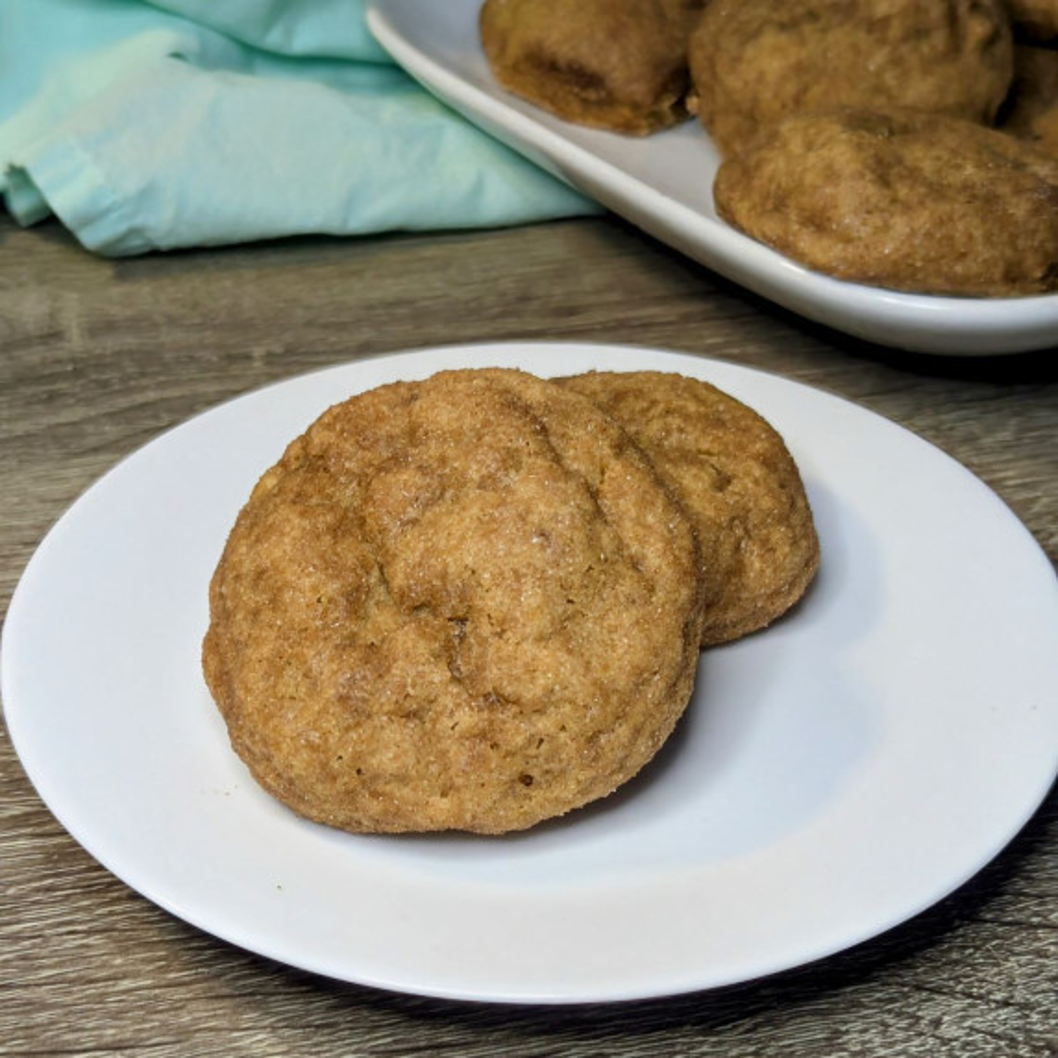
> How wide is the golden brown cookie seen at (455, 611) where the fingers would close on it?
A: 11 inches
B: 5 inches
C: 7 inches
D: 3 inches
D
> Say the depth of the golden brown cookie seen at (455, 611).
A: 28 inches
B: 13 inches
B
